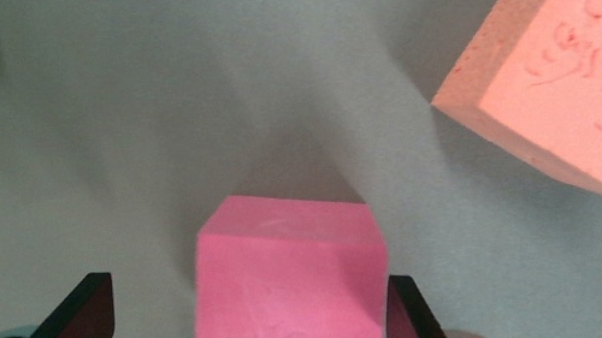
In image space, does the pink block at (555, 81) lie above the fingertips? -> yes
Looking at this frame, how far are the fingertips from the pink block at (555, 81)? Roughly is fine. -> 12 centimeters
